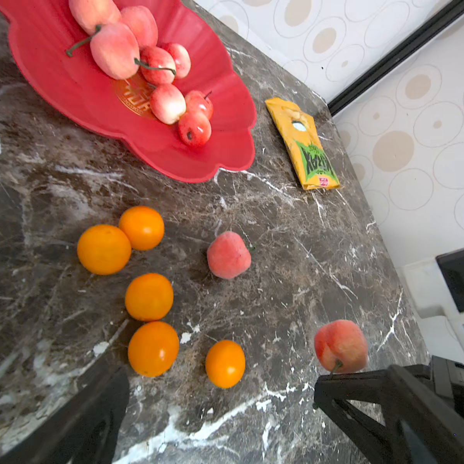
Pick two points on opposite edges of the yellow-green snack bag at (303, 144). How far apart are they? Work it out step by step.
True size ≈ 18.4 cm
Edges: (285, 100), (322, 188)
Size in the image = √((322 - 285)² + (188 - 100)²) = 95 px
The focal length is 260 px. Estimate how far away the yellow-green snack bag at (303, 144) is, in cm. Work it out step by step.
Depth = focal length × true size / size in the image = 260 × 18.4 / 95 = 50.4 cm
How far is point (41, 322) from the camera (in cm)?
15.9
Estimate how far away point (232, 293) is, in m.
0.270
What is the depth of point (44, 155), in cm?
19.4
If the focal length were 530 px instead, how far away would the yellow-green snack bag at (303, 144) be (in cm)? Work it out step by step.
Depth = focal length × true size / size in the image = 530 × 18.4 / 95 = 102.7 cm
